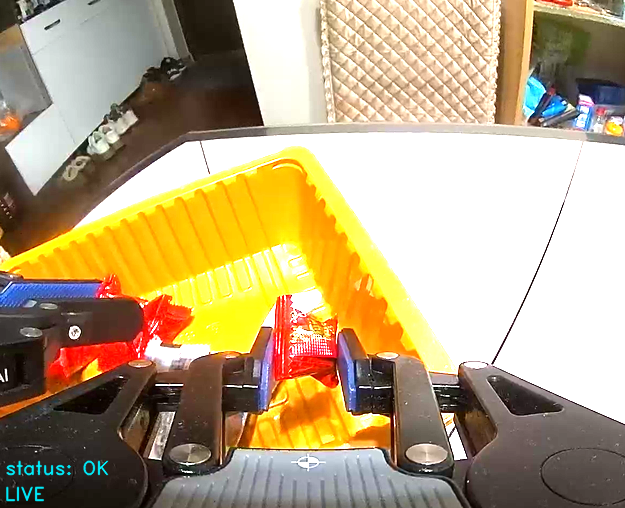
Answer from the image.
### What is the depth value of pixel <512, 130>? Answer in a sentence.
In camera coordinates, pixel <512, 130> has a depth of 38.2 cm.

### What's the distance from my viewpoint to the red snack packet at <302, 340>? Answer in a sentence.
From the lens, the red snack packet at <302, 340> is about 13.6 cm away.

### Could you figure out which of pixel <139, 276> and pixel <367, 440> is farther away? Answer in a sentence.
Measured from the camera, the farther of pixel <139, 276> and pixel <367, 440> is pixel <139, 276>.

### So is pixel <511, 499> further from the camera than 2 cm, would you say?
yes

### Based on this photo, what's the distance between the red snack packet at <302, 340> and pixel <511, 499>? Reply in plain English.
Straight-line distance, the red snack packet at <302, 340> to pixel <511, 499>: 9.7 cm.

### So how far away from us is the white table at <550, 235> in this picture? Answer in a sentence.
In camera coordinates, the white table at <550, 235> has a depth of 28.4 cm.

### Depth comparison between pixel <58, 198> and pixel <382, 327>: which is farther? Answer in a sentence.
Given pixel <58, 198> and pixel <382, 327>, the farther one from the lens is pixel <58, 198>.

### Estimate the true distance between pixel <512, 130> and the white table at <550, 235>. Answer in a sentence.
The distance separating pixel <512, 130> and the white table at <550, 235> is roughly 15.4 cm.

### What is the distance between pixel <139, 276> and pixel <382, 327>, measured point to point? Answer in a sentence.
Pixel <139, 276> and pixel <382, 327> sit about 19.2 cm from each other.

